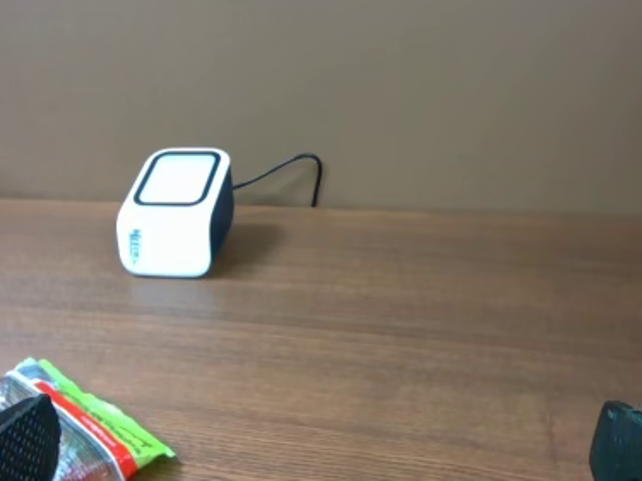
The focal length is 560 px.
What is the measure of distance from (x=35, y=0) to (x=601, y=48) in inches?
23.19

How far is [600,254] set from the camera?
518 millimetres

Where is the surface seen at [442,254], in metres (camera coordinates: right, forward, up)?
(0.116, 0.532, -0.013)

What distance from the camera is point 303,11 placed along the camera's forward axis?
54.9 centimetres

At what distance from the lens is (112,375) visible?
1.304 ft

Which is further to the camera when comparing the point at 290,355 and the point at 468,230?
the point at 468,230

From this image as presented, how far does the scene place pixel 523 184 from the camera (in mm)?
593

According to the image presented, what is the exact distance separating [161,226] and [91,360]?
13.2 centimetres

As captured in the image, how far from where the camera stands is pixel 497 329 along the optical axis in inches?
16.68

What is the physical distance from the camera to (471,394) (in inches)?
14.38

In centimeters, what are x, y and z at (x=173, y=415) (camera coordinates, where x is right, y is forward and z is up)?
(-9.4, 36.0, -11.2)

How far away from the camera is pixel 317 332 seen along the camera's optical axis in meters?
0.43

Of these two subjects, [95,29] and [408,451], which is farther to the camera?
[95,29]

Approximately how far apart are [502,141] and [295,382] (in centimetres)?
34.6

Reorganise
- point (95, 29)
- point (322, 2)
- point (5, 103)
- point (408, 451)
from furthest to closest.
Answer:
point (5, 103), point (95, 29), point (322, 2), point (408, 451)

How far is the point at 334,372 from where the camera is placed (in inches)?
15.36

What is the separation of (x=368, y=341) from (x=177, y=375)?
14.1 centimetres

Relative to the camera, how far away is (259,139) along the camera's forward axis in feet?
2.05

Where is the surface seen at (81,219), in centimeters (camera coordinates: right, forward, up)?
(-27.9, 64.6, 2.4)

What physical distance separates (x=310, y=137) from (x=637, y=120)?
33.3cm

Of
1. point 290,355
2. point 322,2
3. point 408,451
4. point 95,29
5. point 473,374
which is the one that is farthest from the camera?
point 95,29

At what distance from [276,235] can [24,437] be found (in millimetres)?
501
